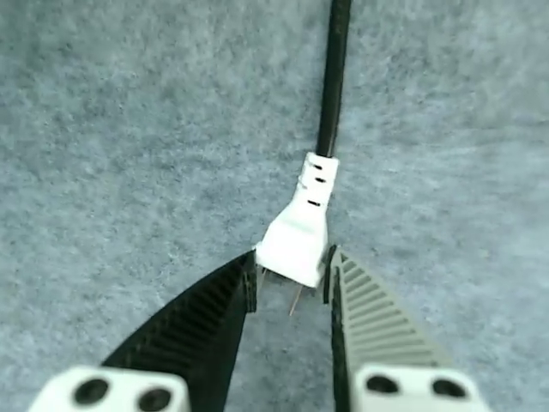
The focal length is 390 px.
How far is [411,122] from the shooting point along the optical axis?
10.6 cm

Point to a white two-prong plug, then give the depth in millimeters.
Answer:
(302, 225), 119 millimeters

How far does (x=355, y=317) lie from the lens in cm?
9.6

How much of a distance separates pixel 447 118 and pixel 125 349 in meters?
0.10

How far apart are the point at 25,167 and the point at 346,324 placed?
0.11 metres

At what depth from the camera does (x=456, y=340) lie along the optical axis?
127mm

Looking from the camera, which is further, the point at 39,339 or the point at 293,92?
the point at 39,339

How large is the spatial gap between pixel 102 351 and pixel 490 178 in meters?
0.14

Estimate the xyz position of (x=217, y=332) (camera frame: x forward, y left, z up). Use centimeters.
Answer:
(9.6, 1.2, -3.2)

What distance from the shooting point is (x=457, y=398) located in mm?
72

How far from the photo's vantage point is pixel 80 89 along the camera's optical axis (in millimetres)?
117

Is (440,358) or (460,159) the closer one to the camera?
(440,358)

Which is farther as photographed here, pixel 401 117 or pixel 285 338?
pixel 285 338

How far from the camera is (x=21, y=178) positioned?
12.6 cm

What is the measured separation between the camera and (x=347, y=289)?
0.345ft

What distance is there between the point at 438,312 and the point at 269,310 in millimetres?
54

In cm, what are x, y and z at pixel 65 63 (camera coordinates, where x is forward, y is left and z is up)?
(11.6, 6.0, 4.1)

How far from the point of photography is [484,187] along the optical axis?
0.11 metres
